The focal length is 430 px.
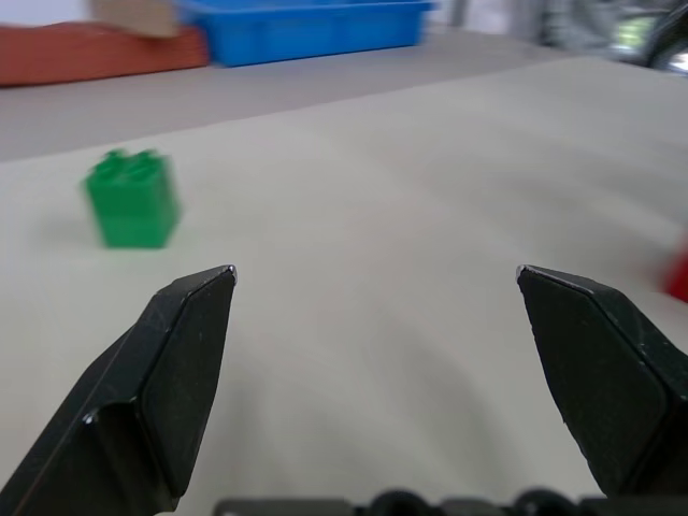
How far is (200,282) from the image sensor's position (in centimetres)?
8.4

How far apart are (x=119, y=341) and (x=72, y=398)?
0.011m

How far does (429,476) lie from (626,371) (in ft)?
0.247

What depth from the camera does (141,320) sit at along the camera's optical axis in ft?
0.232

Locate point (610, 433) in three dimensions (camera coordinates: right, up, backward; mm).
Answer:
(45, -30, -70)

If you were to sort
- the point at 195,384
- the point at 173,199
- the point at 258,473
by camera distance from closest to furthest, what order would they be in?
the point at 195,384 → the point at 258,473 → the point at 173,199

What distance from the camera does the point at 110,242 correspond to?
212 mm

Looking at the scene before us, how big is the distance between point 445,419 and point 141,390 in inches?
4.13

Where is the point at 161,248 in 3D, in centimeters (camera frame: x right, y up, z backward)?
(-9.2, 0.5, -21.4)

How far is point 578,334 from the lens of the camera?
0.261 ft

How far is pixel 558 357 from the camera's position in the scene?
86mm

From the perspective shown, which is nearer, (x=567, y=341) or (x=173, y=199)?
(x=567, y=341)

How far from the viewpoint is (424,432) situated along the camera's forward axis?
0.441 ft

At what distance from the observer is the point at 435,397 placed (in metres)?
0.144

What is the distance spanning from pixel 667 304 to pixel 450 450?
13.6cm

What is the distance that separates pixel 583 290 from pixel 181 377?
0.244 feet

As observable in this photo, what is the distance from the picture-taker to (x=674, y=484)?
6.1cm

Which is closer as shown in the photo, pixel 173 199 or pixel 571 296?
pixel 571 296

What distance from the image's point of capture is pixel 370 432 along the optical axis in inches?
5.29

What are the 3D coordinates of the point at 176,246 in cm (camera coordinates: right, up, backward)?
(-8.5, 0.6, -21.6)

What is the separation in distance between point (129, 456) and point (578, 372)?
0.255 ft

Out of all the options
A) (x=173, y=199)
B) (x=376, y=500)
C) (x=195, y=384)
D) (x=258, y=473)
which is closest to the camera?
(x=376, y=500)

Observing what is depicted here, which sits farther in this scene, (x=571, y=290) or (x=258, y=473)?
(x=258, y=473)
